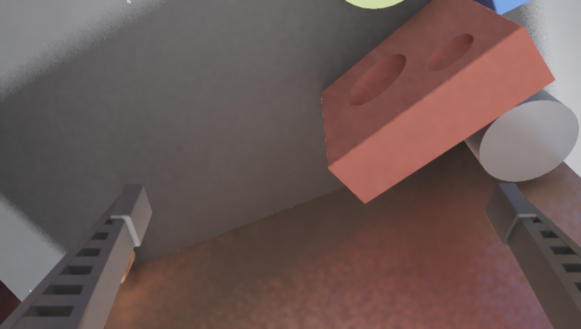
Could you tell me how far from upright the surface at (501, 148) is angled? roughly 90 degrees
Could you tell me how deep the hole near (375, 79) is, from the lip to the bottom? roughly 1.0 centimeters
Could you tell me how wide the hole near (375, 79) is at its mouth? roughly 3.4 centimeters
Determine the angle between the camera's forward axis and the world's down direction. roughly 33 degrees
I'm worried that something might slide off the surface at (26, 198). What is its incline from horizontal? roughly 0 degrees
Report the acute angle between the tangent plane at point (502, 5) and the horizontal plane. roughly 0 degrees
